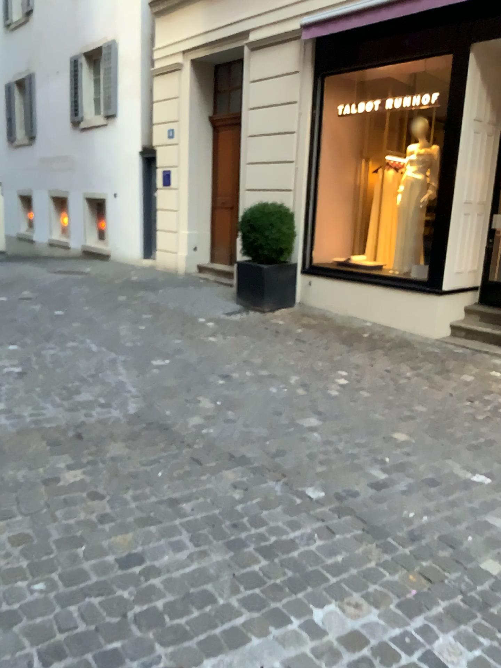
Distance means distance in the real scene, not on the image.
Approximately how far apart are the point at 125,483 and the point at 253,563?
0.81 metres

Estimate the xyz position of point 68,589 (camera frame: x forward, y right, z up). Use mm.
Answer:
(1905, -616, -892)

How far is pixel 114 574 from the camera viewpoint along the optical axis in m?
2.01

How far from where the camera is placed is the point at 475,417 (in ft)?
14.0

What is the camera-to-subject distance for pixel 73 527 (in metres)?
2.27

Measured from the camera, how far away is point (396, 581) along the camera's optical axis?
85.4 inches

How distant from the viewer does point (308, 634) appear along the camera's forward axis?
1838 mm

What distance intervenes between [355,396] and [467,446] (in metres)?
1.02

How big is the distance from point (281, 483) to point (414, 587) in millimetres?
888

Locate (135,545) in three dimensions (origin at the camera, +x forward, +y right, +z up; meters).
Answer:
(2.19, -0.44, -0.85)

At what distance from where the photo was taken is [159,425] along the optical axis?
11.4 ft

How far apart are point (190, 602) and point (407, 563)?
0.93m

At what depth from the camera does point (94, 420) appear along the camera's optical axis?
11.2ft

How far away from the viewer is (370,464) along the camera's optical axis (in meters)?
3.23

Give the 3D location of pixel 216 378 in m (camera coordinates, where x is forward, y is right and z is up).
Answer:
(4.56, -0.27, -0.42)

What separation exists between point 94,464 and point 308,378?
2.41m

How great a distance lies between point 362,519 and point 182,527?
33.2 inches

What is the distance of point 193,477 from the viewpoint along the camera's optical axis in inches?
111
